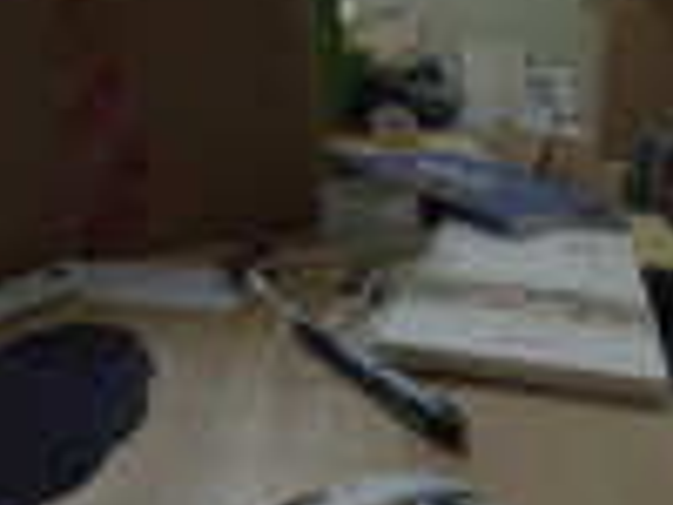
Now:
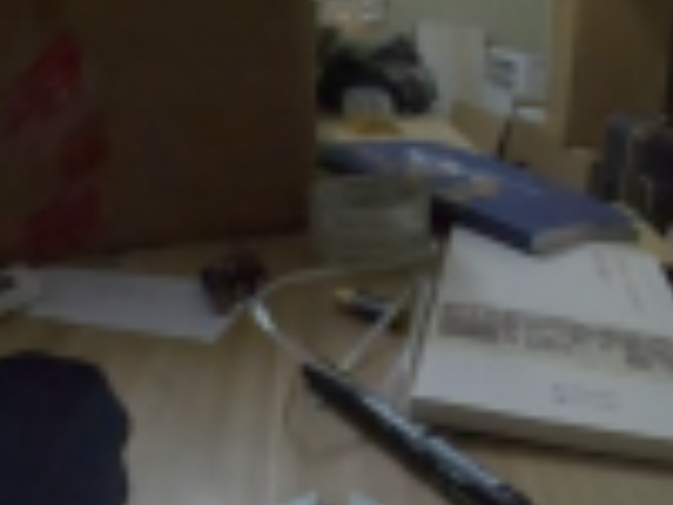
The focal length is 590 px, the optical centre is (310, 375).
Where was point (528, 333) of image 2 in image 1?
[486, 294]
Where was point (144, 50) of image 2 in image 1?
[174, 77]
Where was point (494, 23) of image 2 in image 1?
[532, 42]
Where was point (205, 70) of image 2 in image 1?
[226, 92]
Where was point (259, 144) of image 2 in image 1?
[275, 154]
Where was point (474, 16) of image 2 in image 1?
[514, 36]
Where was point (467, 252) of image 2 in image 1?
[451, 238]
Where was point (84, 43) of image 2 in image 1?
[124, 72]
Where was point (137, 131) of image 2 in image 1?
[172, 145]
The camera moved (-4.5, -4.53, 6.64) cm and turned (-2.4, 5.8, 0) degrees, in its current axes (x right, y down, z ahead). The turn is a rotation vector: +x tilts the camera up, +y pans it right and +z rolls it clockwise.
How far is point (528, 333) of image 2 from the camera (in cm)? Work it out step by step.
In image 1: (486, 294)
Lens distortion: too large to triangulate
Depth by eye ~ 32.0 cm
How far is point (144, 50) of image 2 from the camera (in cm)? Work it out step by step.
In image 1: (174, 77)
Lens distortion: too large to triangulate
Depth by eye ~ 38.9 cm
